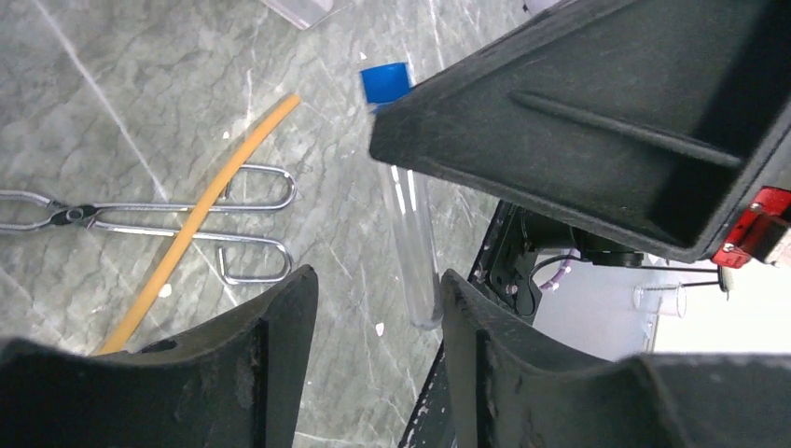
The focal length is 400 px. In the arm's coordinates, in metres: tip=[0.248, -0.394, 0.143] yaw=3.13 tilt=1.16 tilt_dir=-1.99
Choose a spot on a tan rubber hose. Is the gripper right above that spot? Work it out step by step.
Tan rubber hose: pixel (204, 201)
Going straight down, the gripper lands at: (240, 271)
Error right in the picture ≈ -0.027 m
Error up in the picture ≈ 0.040 m
Picture right, in the arm's axes = (cos(yaw), sin(yaw)) = (cos(3.13), sin(3.13)) = (-1.000, 0.012)
Picture up, in the arm's axes = (-sin(yaw), cos(yaw)) = (-0.012, -1.000)
Move = error right × picture right + error up × picture up = -0.027 × (-1.000, 0.012) + 0.040 × (-0.012, -1.000) = (0.027, -0.040) m
Goal = tip + move = (0.248, -0.394) + (0.027, -0.040) = (0.275, -0.434) m
Distance to move = √(0.027² + (-0.040)²) = 0.048 m
Lined up (within 0.02 m)? 0.048 ≥ 0.02, so no
